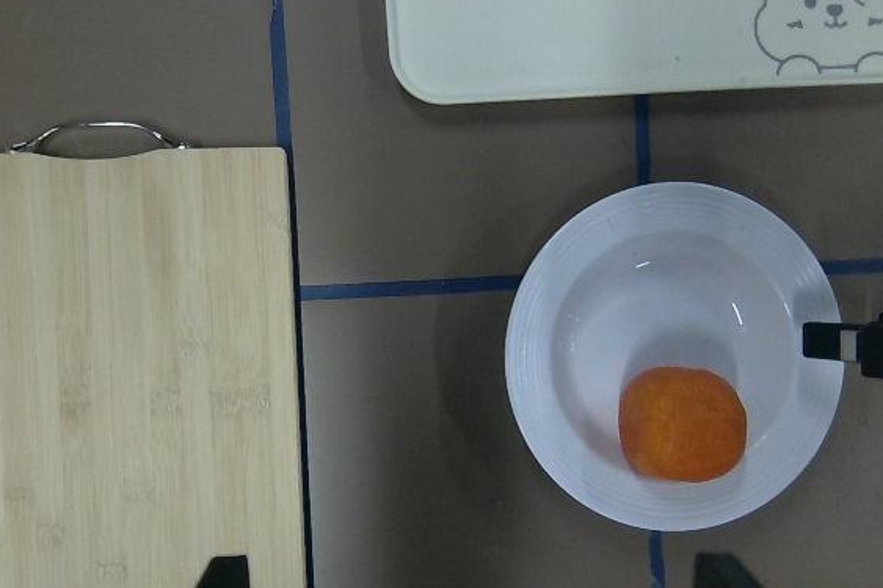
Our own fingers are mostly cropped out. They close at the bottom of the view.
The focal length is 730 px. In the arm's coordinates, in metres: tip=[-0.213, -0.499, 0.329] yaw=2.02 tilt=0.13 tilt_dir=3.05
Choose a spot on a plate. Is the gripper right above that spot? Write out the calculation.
Plate: at (672, 272)
Going straight down, the gripper lands at: (399, 398)
Error right in the picture ~ 0.184 m
Error up in the picture ~ 0.081 m
Picture right, in the arm's axes = (cos(yaw), sin(yaw)) = (cos(2.02), sin(2.02)) = (-0.434, 0.901)
Picture up, in the arm's axes = (-sin(yaw), cos(yaw)) = (-0.901, -0.434)
Move = error right * picture right + error up * picture up = 0.184 * (-0.434, 0.901) + 0.081 * (-0.901, -0.434) = (-0.153, 0.131) m
Goal = tip + move = (-0.213, -0.499) + (-0.153, 0.131) = (-0.366, -0.368) m
Distance to move = sqrt((-0.153)**2 + 0.131**2) = 0.201 m
Lined up (within 0.02 m)? 0.201 >= 0.02, so no
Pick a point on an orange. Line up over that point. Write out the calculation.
Orange: at (681, 416)
Going straight down, the gripper lands at: (399, 398)
Error right in the picture ~ 0.163 m
Error up in the picture ~ -0.007 m
Picture right, in the arm's axes = (cos(yaw), sin(yaw)) = (cos(2.02), sin(2.02)) = (-0.434, 0.901)
Picture up, in the arm's axes = (-sin(yaw), cos(yaw)) = (-0.901, -0.434)
Move = error right * picture right + error up * picture up = 0.163 * (-0.434, 0.901) + (-0.007) * (-0.901, -0.434) = (-0.064, 0.150) m
Goal = tip + move = (-0.213, -0.499) + (-0.064, 0.150) = (-0.277, -0.349) m
Distance to move = sqrt((-0.064)**2 + 0.150**2) = 0.163 m
Lined up before moving (within 0.02 m)? 0.163 >= 0.02, so no
